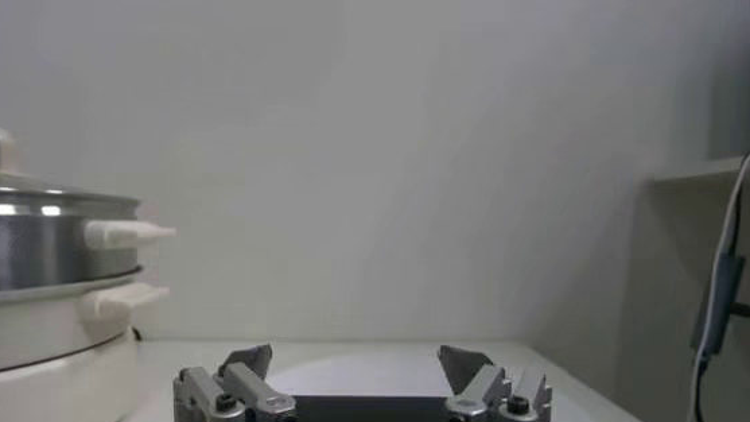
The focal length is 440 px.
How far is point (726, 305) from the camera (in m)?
0.544
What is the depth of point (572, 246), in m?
0.744
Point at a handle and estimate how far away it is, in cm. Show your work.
Location: (108, 304)
Edge pixels: (78, 311), (169, 291)
Apparent size = sqrt((169 - 78)^2 + (311 - 291)^2) = 93 px
Physical size: about 8.4 cm
Depth = focal length * physical size / apparent size = 440 * 8.4 / 93 = 39.7 cm
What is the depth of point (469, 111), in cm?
71.9
